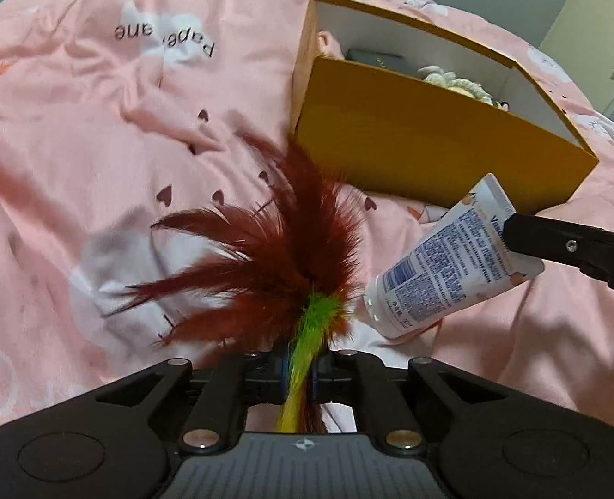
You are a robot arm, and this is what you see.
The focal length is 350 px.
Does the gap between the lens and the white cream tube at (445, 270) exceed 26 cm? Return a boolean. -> false
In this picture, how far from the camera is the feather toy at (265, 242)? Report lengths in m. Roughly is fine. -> 0.13
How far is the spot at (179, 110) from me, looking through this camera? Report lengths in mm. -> 248
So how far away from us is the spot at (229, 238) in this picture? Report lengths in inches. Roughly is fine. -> 6
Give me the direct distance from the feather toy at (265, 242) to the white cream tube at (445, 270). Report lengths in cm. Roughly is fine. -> 9
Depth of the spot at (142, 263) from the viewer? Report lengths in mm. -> 173
